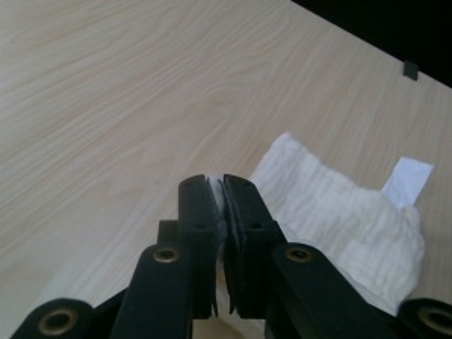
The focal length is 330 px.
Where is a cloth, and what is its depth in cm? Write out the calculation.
Position in the image: (334, 215)
Endpoints: (262, 161), (417, 274)
Apparent span = sqrt((417 - 262)^2 + (274 - 161)^2) = 192 px
Physical span: about 14.6 cm
Distance from the camera = focal length * physical span / apparent span = 330 * 14.6 / 192 = 25.1 cm
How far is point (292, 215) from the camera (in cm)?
25.2
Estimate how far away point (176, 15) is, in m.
0.385
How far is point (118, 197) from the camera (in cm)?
22.6
